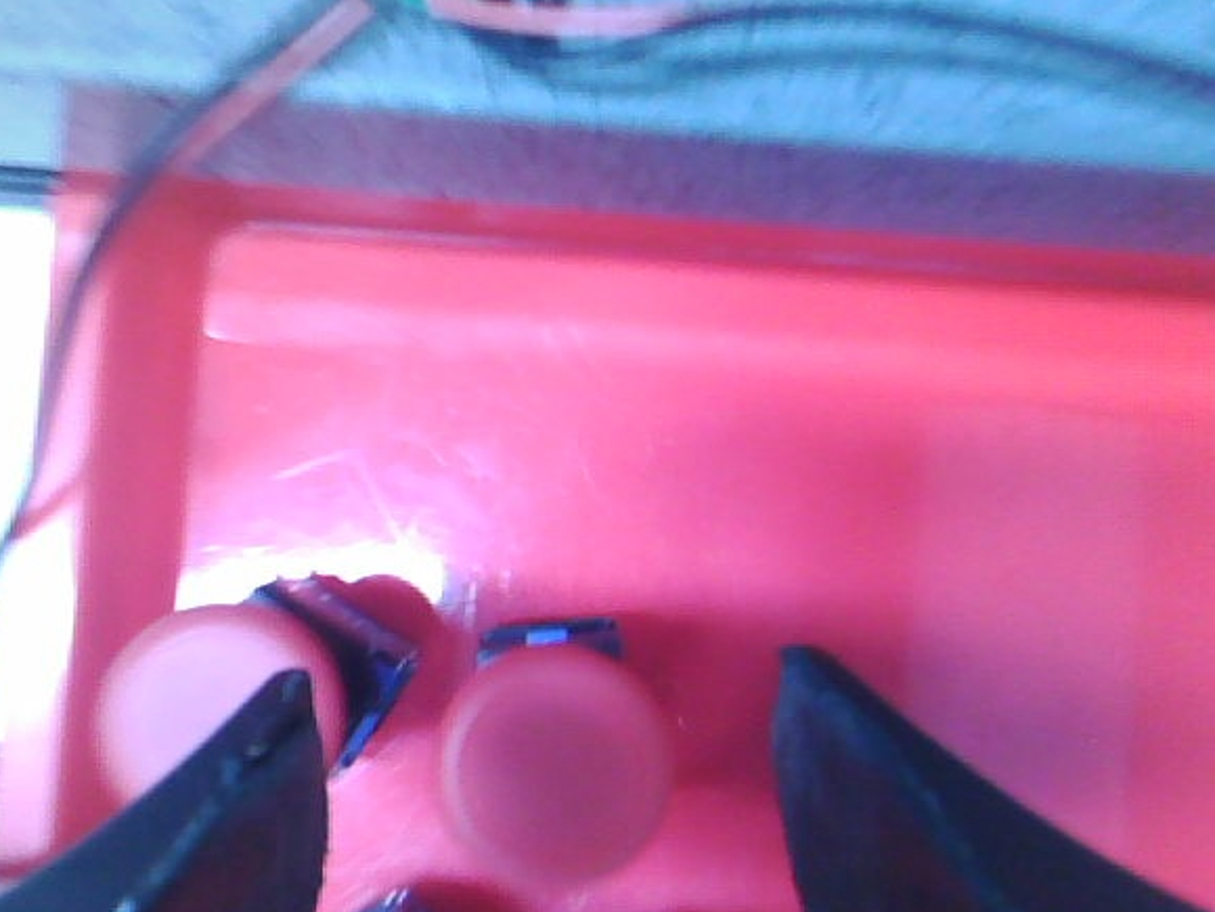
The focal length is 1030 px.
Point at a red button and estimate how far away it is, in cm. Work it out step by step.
Position in the image: (556, 739)
Edges: (557, 646), (557, 881)
Apparent size = 881 − 646 = 235 px
Physical size ≈ 3.6 cm
Distance from the camera = focal length × physical size ÷ apparent size = 1030 × 3.6 ÷ 235 = 15.8 cm
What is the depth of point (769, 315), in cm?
24.6
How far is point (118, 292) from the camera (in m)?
0.22
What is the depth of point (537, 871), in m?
0.16
